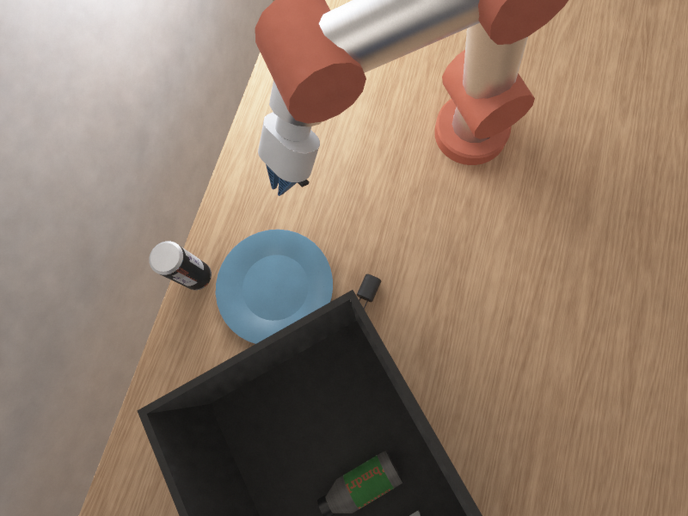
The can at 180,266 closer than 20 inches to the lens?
no
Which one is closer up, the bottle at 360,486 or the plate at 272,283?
the bottle
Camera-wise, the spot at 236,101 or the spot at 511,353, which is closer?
the spot at 511,353
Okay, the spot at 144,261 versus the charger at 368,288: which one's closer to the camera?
the charger at 368,288
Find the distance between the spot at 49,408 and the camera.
33.6 inches
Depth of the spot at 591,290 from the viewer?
30.3 inches
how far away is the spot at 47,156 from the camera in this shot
27.6 inches
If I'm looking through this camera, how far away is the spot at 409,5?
19.3 inches
